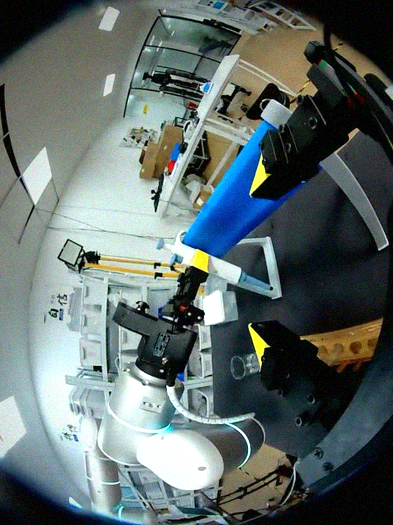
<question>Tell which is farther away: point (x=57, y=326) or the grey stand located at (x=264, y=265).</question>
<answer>point (x=57, y=326)</answer>
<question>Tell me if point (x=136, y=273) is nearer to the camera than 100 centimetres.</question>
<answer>no</answer>
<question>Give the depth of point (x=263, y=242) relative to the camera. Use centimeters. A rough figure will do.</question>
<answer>approx. 43 centimetres</answer>
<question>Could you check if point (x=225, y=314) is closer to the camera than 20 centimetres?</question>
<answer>no</answer>
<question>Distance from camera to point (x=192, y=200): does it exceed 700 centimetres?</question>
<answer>no</answer>
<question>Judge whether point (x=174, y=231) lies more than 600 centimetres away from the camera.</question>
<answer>no</answer>
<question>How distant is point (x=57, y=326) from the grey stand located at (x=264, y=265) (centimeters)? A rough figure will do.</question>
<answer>approx. 246 centimetres</answer>
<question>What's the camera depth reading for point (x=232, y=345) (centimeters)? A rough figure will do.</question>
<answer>approx. 54 centimetres</answer>
